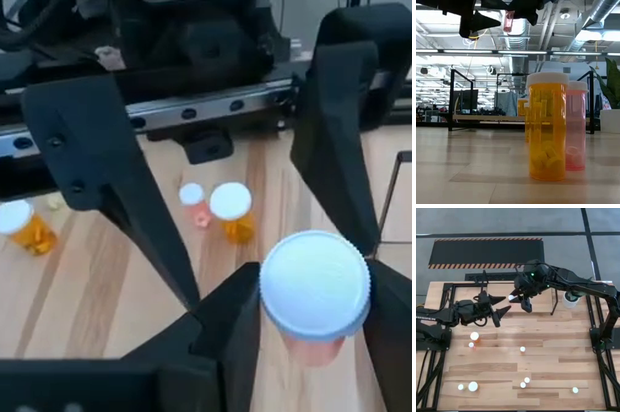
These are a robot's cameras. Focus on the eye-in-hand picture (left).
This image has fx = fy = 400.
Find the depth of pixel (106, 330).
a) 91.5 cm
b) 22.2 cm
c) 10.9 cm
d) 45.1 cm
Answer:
d) 45.1 cm
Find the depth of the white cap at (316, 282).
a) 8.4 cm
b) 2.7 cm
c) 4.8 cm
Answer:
a) 8.4 cm
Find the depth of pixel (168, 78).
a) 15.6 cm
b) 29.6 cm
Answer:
a) 15.6 cm
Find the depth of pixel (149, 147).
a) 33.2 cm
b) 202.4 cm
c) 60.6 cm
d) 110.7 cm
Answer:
c) 60.6 cm
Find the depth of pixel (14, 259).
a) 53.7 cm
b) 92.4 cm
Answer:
a) 53.7 cm
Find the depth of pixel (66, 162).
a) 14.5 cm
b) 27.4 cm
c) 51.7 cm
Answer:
a) 14.5 cm
